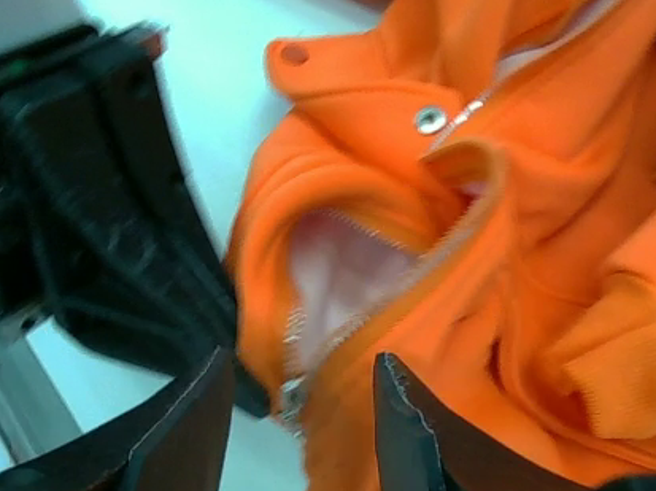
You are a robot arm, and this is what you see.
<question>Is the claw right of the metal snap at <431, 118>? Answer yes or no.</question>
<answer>no</answer>
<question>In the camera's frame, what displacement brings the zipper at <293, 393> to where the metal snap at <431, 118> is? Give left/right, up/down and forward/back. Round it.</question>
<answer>right by 2 in, up by 5 in and forward by 4 in</answer>
